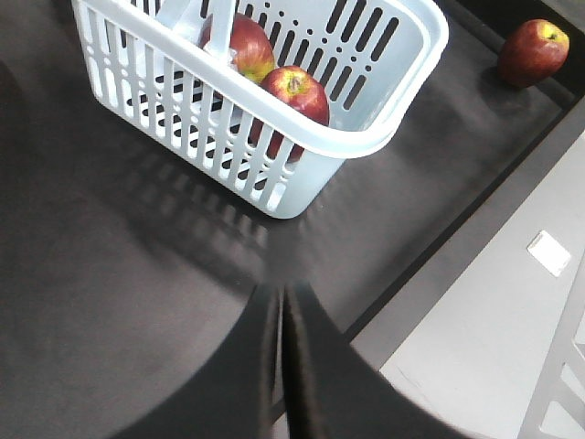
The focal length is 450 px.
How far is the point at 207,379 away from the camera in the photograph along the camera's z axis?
0.243ft

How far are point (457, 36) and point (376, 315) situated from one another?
1.541 feet

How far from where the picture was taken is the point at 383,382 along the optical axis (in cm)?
7.3

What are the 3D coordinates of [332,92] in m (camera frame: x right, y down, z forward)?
(0.054, -0.108, 0.467)

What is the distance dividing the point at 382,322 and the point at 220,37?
21.6 cm

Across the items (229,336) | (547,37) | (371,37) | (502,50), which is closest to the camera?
(229,336)

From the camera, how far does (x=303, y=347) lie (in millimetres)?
85

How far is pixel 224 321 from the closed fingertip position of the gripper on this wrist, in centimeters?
22.9

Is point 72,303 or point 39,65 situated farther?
point 39,65

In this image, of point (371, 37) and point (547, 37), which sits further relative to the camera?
point (547, 37)

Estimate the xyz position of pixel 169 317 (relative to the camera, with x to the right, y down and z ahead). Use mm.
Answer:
(-79, 86, 329)

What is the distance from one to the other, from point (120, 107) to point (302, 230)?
186 mm

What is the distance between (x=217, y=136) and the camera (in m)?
0.33

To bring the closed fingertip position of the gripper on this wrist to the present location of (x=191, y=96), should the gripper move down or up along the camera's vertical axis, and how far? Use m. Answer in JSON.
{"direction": "up", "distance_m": 0.101}

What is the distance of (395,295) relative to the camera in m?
0.33

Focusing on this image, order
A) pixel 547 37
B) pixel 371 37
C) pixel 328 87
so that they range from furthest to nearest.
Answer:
pixel 547 37
pixel 328 87
pixel 371 37

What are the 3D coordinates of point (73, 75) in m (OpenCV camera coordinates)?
(-0.193, -0.115, 0.430)

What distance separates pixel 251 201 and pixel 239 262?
5.2 cm

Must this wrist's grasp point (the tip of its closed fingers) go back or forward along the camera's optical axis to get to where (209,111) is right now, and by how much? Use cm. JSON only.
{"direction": "forward", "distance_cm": 19.6}

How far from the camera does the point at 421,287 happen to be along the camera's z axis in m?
0.34

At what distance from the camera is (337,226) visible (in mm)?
410

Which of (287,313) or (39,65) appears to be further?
(39,65)

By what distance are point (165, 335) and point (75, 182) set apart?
146mm

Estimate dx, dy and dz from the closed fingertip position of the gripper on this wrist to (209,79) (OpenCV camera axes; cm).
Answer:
(-4.3, -10.3, 15.7)

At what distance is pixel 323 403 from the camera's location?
67mm

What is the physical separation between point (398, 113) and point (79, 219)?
0.25 meters

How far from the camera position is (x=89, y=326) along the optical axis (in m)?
0.31
